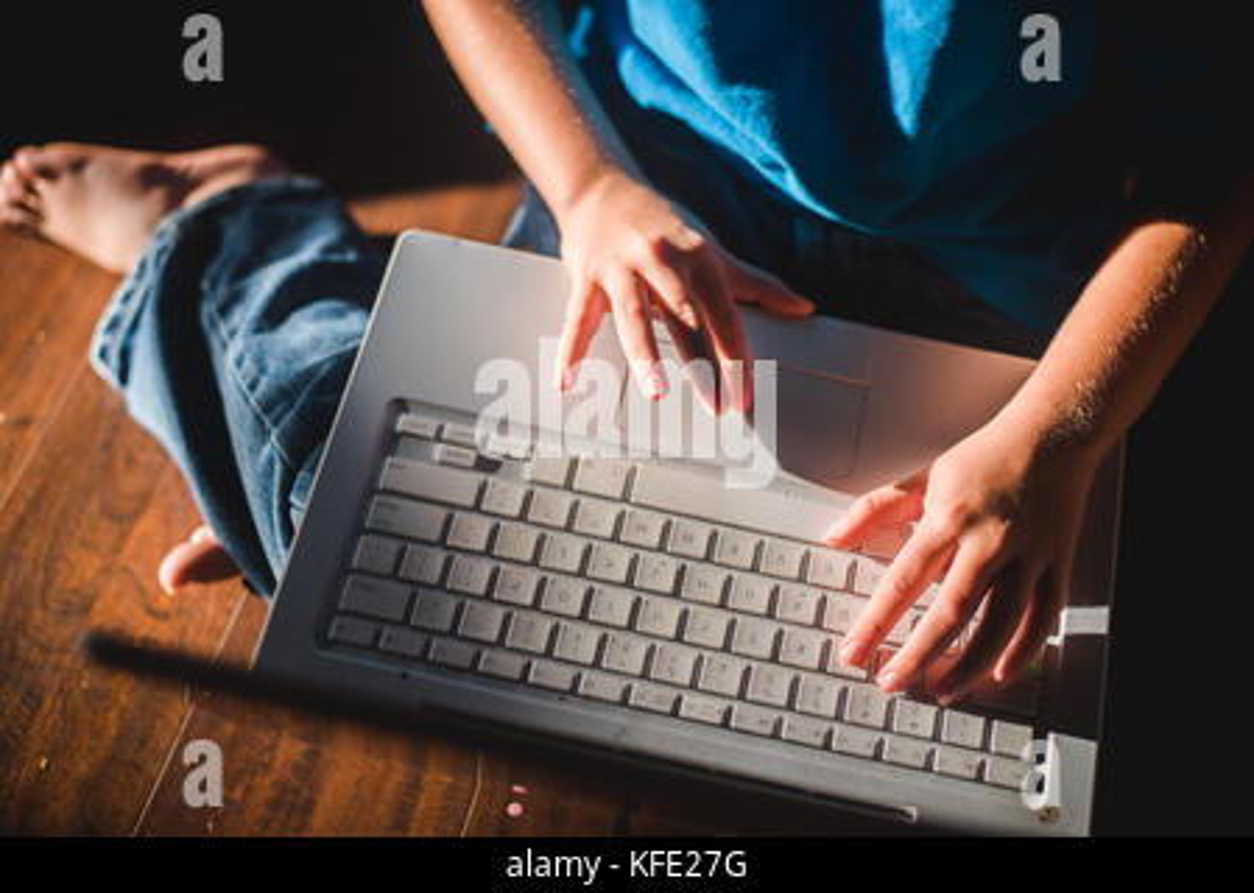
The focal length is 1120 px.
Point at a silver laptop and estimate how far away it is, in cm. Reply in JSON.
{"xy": [666, 559], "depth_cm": 44.0}
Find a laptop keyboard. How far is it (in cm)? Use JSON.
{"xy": [640, 601], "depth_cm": 43.6}
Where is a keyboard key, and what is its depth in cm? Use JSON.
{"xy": [431, 481], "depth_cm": 44.1}
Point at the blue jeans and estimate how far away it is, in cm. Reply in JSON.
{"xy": [311, 294], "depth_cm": 55.8}
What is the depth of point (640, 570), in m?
0.439
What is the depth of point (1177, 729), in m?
0.590
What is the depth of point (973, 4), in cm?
41.4
